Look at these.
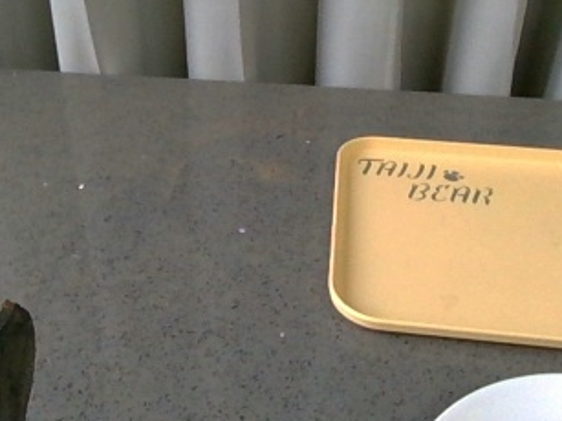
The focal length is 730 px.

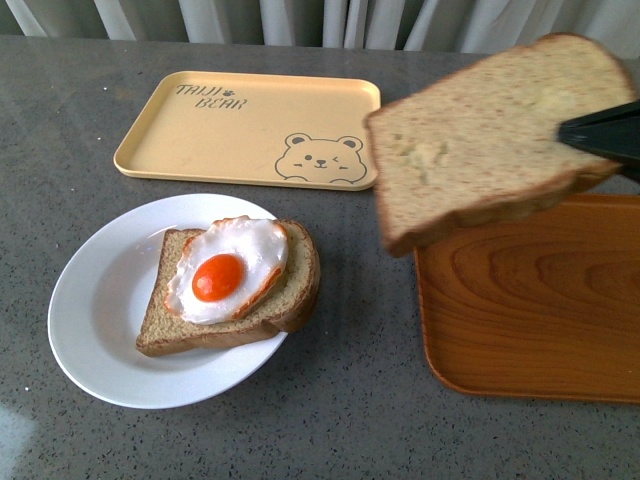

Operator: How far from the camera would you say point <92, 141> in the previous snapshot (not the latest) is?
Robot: 64 cm
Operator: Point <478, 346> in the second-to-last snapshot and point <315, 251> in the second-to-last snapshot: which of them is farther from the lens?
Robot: Point <315, 251> in the second-to-last snapshot
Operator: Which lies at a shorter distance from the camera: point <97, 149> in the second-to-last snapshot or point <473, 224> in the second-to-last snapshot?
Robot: Point <473, 224> in the second-to-last snapshot
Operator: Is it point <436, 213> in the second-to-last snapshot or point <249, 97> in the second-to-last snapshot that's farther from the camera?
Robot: Point <249, 97> in the second-to-last snapshot
